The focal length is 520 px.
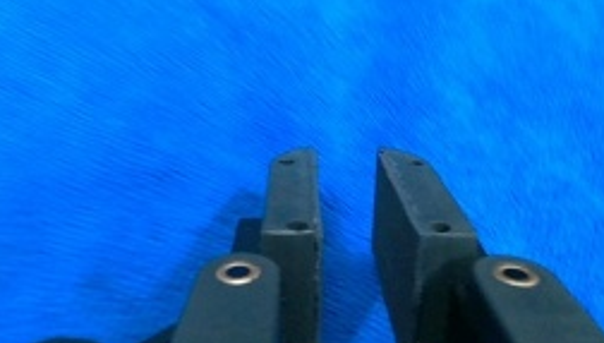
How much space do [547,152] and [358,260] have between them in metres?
0.08

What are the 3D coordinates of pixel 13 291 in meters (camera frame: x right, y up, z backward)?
(-0.070, -0.029, -0.125)

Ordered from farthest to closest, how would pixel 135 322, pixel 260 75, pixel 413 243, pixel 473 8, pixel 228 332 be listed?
pixel 473 8 → pixel 260 75 → pixel 135 322 → pixel 413 243 → pixel 228 332

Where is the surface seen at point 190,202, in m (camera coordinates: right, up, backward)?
(-0.031, -0.009, -0.143)

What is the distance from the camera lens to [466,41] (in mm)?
182

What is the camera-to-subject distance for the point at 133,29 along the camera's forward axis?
0.15 metres

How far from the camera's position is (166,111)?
5.87 inches

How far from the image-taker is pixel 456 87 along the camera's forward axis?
6.84 inches

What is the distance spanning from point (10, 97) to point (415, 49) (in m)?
0.12

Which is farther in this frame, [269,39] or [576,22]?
[576,22]

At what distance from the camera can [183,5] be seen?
16.1 centimetres

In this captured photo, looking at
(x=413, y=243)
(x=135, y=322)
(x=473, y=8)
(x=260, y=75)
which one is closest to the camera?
(x=413, y=243)

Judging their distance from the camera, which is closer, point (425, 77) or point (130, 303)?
point (130, 303)

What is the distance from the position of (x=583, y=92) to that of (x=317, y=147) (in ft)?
0.34

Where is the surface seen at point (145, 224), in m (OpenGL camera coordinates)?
(-0.042, -0.014, -0.137)

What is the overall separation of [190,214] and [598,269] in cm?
12.5

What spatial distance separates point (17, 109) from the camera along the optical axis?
13.8 cm

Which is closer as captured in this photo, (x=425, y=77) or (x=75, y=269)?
(x=75, y=269)

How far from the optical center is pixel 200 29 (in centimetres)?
16.0

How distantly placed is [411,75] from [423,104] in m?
0.01

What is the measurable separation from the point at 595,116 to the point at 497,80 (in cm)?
3.9

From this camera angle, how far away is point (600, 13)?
0.20m

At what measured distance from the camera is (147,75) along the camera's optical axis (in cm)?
15.1
